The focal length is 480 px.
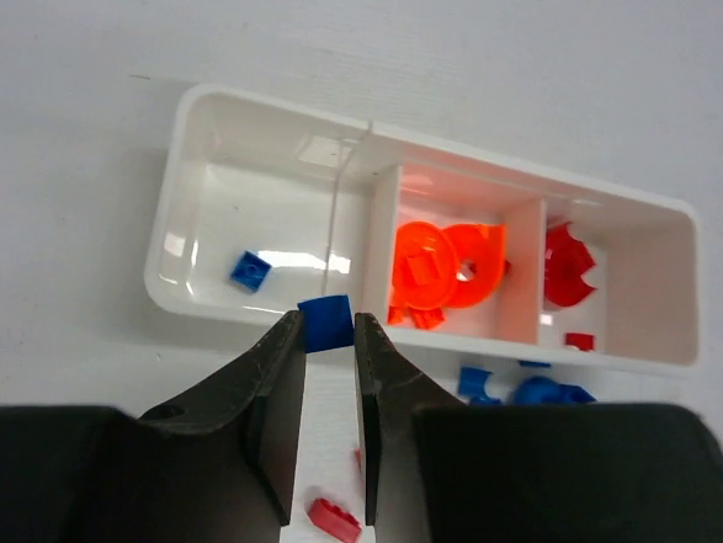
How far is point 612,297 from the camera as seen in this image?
1.031 feet

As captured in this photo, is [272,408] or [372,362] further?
[372,362]

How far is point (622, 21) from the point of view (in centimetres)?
37.0

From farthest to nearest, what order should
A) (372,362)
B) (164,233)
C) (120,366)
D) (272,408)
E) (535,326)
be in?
1. (535,326)
2. (120,366)
3. (164,233)
4. (372,362)
5. (272,408)

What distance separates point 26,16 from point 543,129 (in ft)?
1.02

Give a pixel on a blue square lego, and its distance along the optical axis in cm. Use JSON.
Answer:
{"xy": [325, 321], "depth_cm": 15.2}

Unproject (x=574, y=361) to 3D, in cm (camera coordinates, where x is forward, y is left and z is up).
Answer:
(23.3, -10.3, -4.3)

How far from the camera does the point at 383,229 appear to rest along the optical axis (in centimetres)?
25.1

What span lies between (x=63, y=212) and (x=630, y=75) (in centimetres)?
39.2

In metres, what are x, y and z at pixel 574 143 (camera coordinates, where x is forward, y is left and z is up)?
(0.337, -0.149, 0.090)

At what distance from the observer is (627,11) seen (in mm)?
374

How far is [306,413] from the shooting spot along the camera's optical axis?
25.4 cm

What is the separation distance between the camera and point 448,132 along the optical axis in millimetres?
307

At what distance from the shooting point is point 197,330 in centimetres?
24.4

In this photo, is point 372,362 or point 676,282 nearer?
point 372,362

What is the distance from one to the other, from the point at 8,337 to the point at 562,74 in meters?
0.37

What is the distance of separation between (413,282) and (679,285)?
0.15 meters

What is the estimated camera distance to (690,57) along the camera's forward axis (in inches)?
15.23
